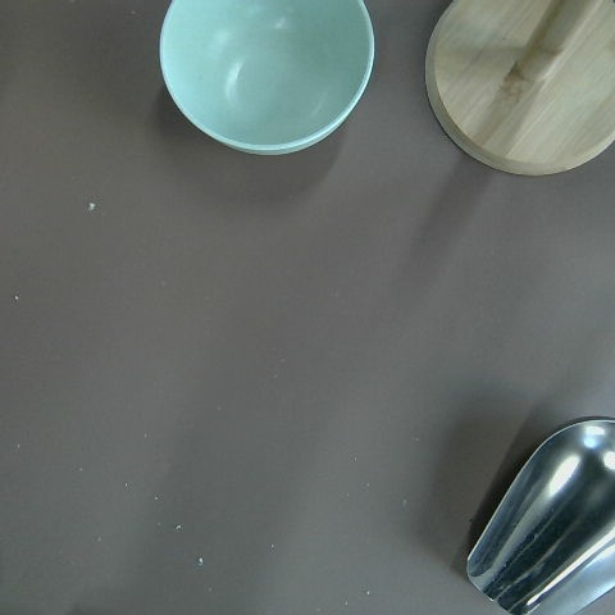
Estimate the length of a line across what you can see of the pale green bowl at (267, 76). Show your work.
True size ≈ 12.7 cm
Opposite edges: (164, 76), (368, 76)
Size in the image = 368 − 164 = 204 px
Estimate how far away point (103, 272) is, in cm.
41.6
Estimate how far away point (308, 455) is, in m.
0.403
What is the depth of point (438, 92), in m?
0.414
